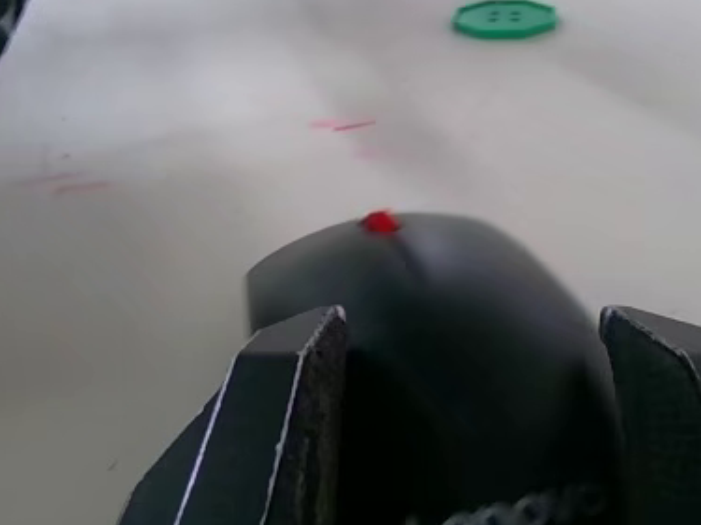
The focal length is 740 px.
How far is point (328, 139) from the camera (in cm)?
23.4
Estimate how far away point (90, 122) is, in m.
0.261
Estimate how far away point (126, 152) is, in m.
0.238
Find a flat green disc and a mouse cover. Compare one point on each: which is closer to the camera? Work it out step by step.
Flat green disc: pixel (507, 21), depth ~ 31.1 cm
Mouse cover: pixel (481, 462), depth ~ 8.5 cm
Depths: 8.5 < 31.1
Answer: mouse cover
